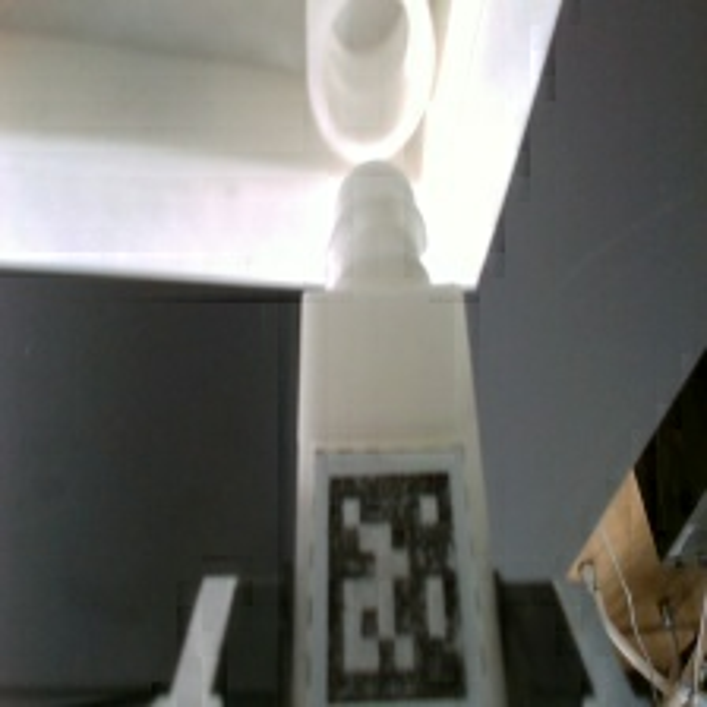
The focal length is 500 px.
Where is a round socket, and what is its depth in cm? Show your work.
Pixel: (370, 64)
Edges: (307, 82), (430, 82)
Apparent size = 430 - 307 = 123 px
Actual size ≈ 3.3 cm
Distance from the camera = focal length · actual size / apparent size = 500 · 3.3 / 123 = 13.4 cm
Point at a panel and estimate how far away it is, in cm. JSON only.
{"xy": [159, 159], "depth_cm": 13.8}
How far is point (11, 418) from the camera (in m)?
0.225
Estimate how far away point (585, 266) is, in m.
0.221
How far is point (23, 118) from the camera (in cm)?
13.0
